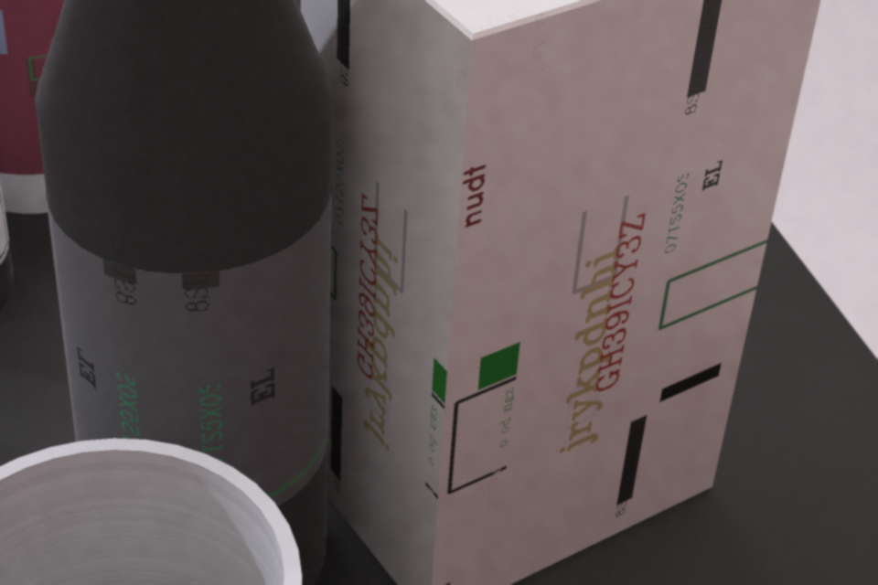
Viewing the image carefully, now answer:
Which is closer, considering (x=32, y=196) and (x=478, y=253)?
(x=478, y=253)

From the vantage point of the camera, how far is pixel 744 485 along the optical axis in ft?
1.531

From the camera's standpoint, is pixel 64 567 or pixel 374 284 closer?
pixel 64 567

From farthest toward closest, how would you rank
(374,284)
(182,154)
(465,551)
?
(465,551), (374,284), (182,154)

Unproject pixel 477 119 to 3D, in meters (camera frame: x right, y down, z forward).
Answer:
(0.007, -0.033, 0.329)

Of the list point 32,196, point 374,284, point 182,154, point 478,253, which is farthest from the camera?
point 32,196

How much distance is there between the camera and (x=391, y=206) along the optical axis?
36.6 cm

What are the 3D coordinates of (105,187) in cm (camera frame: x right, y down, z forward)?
(-6.4, -2.0, 33.4)

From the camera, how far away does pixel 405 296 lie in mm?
375

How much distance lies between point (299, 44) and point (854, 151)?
1980mm

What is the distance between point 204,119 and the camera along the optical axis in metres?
0.326

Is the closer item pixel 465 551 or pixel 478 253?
pixel 478 253

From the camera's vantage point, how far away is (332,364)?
0.422m

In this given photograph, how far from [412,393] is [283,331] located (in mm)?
38

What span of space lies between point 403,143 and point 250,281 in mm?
42

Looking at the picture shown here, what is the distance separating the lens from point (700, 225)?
39.0cm

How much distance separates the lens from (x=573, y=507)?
431mm

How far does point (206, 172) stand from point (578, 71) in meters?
0.075

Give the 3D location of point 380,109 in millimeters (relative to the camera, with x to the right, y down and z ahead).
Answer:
(-12, -38, 356)

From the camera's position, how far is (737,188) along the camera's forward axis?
0.390 m

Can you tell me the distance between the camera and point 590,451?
16.53 inches

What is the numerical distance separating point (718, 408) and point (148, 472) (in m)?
0.169

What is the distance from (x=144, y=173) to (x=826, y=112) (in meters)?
2.059
